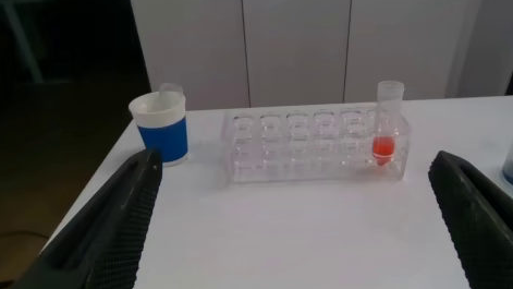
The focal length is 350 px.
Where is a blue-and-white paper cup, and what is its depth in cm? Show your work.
Location: (158, 115)
Edges: (154, 92), (168, 165)
Size in pixels = √((168 − 154)² + (165 − 92)²) = 74 px
Physical size ≈ 10.8 cm
Depth = focal length × physical size / size in pixels = 350 × 10.8 / 74 = 51.1 cm
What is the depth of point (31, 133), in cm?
237.1
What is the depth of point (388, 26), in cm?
122.3
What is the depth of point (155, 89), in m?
1.265
